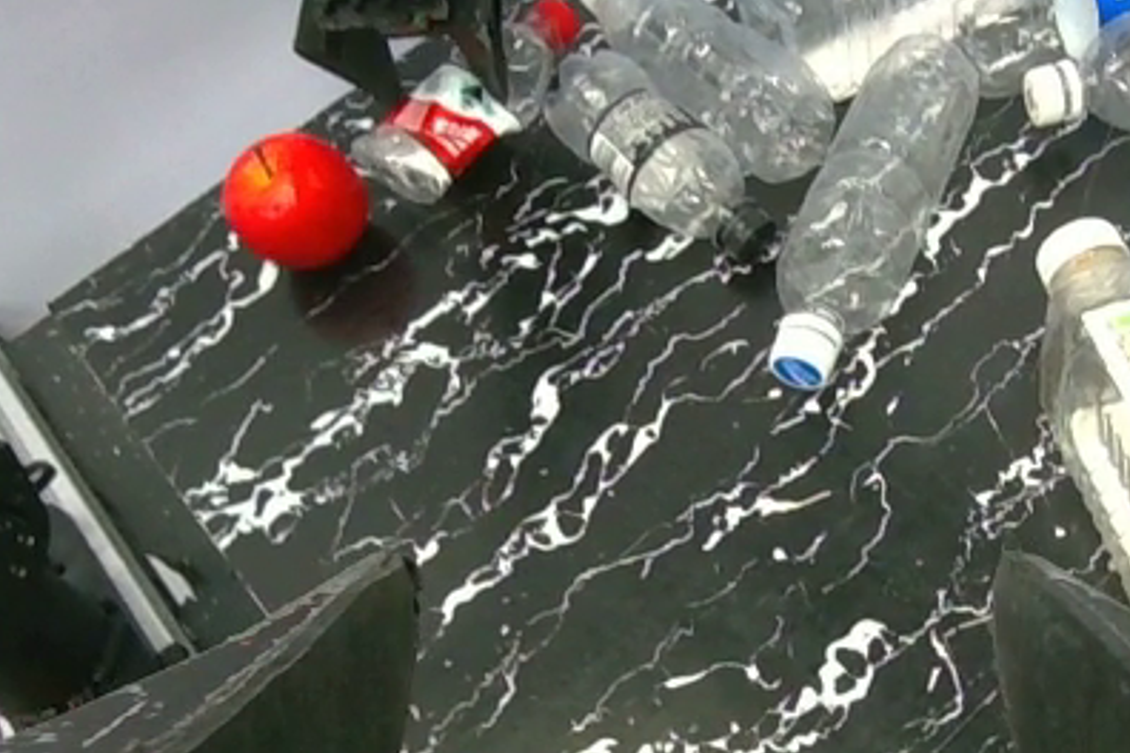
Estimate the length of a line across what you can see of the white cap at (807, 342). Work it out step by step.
Real size: about 3.6 cm
Edge pixels: (796, 389), (815, 314)
Size in pixels = sqrt((815 - 796)^2 + (389 - 314)^2) = 77 px
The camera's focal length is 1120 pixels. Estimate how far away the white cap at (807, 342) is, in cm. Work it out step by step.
Distance from the camera = focal length * real size / size in pixels = 1120 * 3.6 / 77 = 52.4 cm
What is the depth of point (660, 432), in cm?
56.7
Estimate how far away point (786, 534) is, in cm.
52.2
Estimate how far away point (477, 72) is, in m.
0.64
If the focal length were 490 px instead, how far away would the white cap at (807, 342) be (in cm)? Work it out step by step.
Distance from the camera = focal length * real size / size in pixels = 490 * 3.6 / 77 = 22.9 cm
